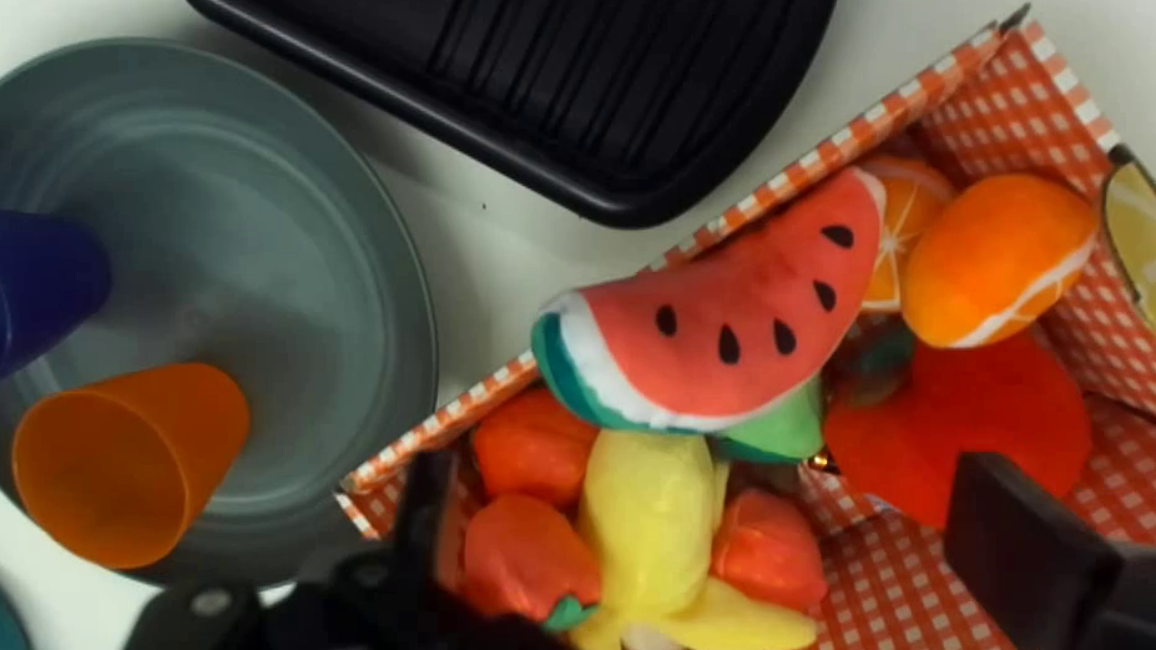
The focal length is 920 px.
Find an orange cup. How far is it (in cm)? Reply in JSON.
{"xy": [137, 463], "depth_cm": 41.6}
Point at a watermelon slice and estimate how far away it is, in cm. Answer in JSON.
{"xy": [717, 318], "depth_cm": 24.6}
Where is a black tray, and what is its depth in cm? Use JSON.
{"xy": [518, 51], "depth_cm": 36.9}
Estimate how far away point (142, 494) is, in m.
0.409
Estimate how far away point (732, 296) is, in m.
0.253
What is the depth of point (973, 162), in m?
0.309
